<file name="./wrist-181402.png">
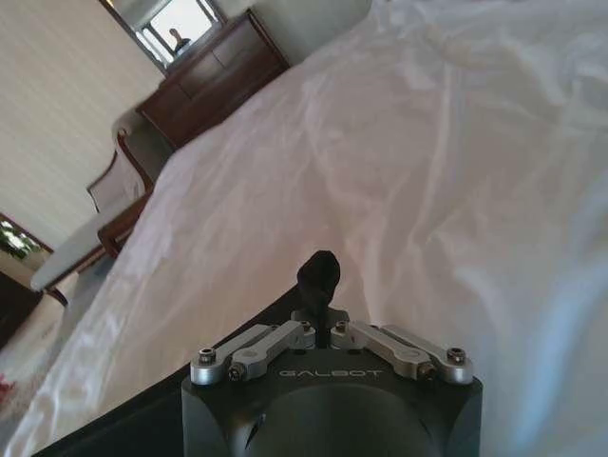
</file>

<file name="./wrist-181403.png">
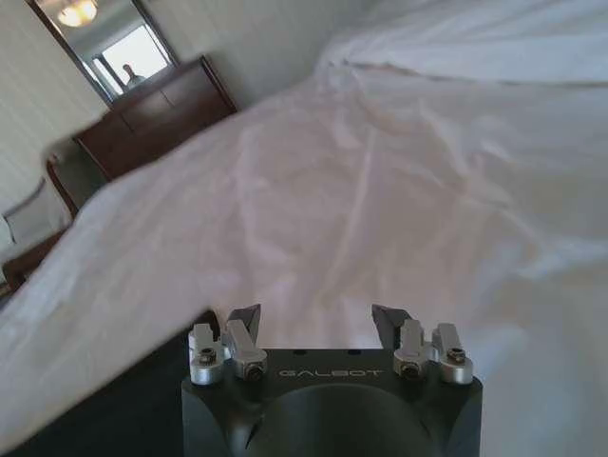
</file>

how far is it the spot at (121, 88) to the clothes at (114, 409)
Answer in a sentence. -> The vector from the spot at (121, 88) to the clothes at (114, 409) has a length of 3195 millimetres.
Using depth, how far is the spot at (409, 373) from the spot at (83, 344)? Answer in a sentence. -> From the spot at (409, 373) to the spot at (83, 344) it is 500 millimetres.
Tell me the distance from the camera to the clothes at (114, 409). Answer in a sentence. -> The range from the camera to the clothes at (114, 409) is 359 millimetres.
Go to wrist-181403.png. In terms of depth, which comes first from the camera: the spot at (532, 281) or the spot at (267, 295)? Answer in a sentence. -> Between the spot at (532, 281) and the spot at (267, 295), the one more in the foreground is the spot at (532, 281).
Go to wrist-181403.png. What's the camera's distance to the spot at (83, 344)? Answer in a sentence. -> The spot at (83, 344) has a depth from the camera of 489 millimetres.
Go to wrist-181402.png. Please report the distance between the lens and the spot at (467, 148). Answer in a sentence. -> The distance from the camera to the spot at (467, 148) is 410 millimetres.
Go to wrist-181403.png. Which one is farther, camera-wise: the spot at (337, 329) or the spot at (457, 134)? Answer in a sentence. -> Seen from the camera, of the spot at (337, 329) and the spot at (457, 134) the further one is the spot at (457, 134).
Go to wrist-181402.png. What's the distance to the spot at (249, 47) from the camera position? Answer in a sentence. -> In camera coordinates, the spot at (249, 47) has a depth of 2658 millimetres.
